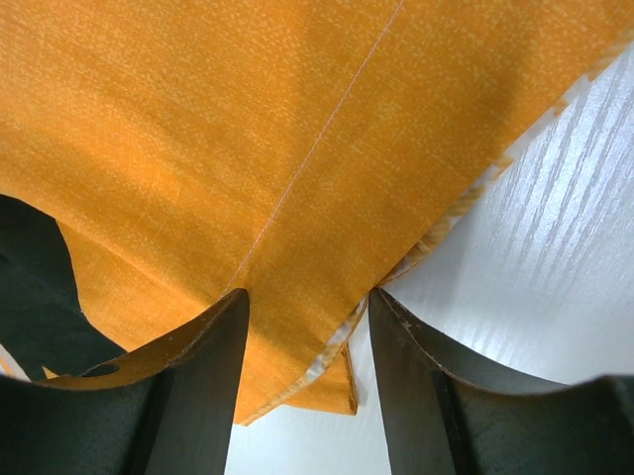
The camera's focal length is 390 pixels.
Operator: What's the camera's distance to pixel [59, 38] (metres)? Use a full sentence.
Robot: In camera coordinates, pixel [59, 38] has a depth of 0.126 m.
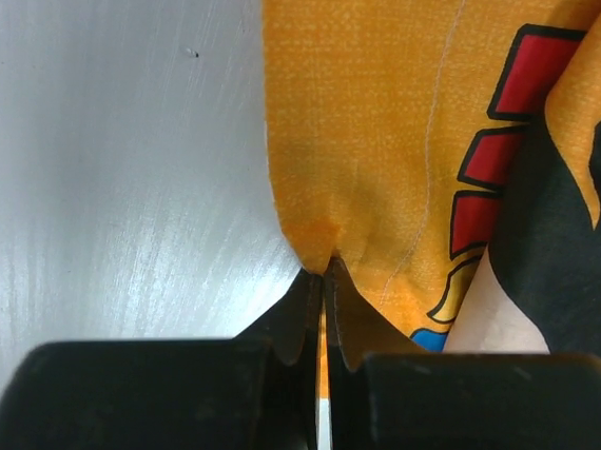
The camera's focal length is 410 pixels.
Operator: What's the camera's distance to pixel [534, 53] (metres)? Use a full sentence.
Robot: In camera coordinates, pixel [534, 53] has a depth of 0.103 m.
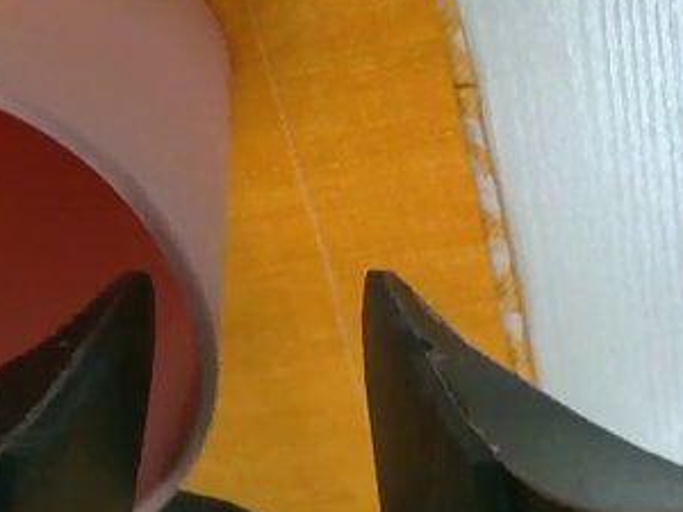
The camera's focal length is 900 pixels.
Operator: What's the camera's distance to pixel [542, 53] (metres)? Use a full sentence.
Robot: In camera coordinates, pixel [542, 53] has a depth of 0.228 m.
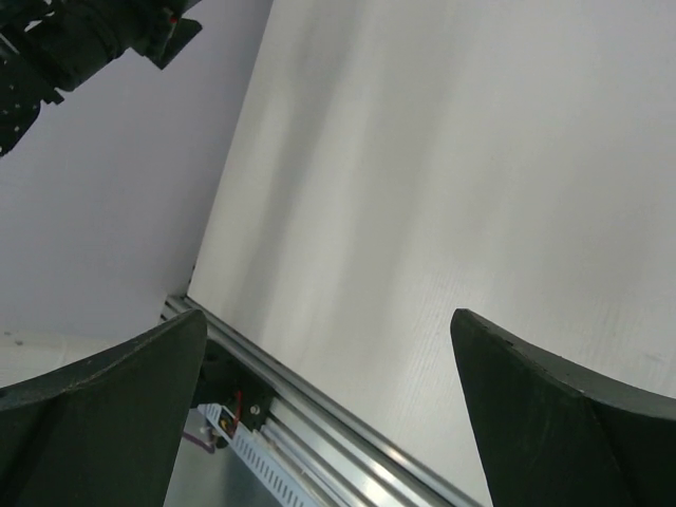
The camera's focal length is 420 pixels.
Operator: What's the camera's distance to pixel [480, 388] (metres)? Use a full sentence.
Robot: In camera coordinates, pixel [480, 388] has a depth of 0.120 m.
